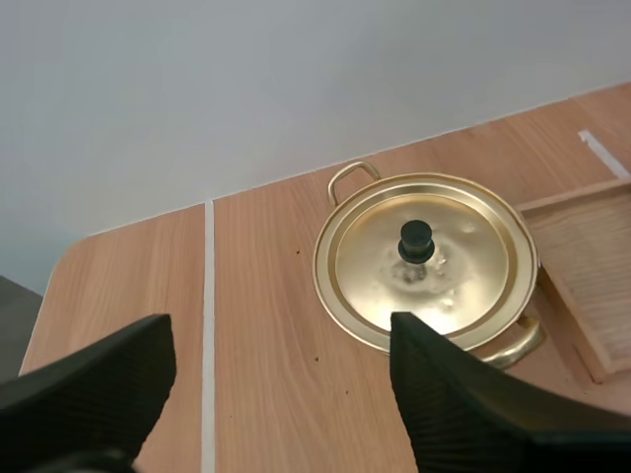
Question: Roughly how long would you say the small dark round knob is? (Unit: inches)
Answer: Looks like 1.3in.

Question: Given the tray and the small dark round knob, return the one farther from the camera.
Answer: the tray

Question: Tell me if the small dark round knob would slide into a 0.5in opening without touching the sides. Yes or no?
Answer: No

